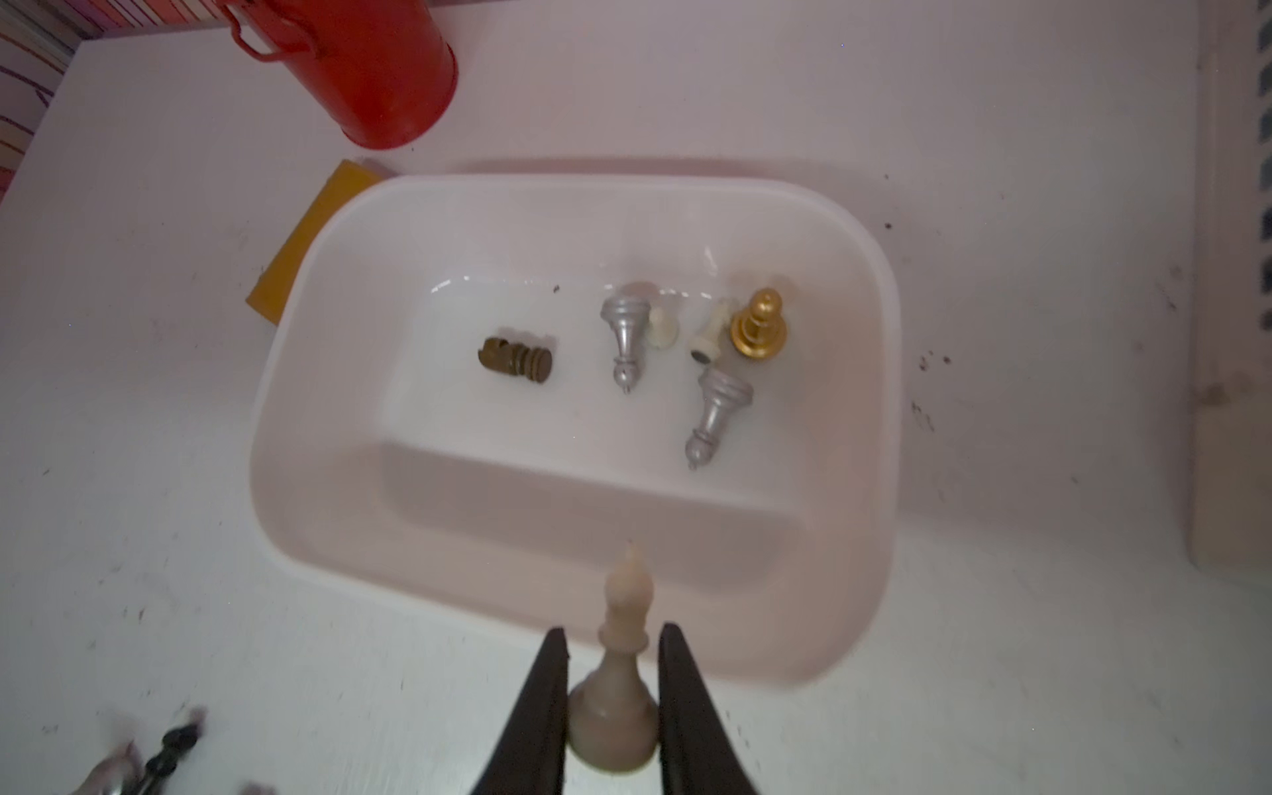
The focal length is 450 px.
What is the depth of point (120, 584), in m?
0.265
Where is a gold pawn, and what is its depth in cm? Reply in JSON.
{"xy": [757, 329], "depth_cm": 20.8}
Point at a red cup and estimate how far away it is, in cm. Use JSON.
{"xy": [368, 53], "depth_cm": 25.9}
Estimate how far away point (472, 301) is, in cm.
25.9
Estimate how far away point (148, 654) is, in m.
0.249
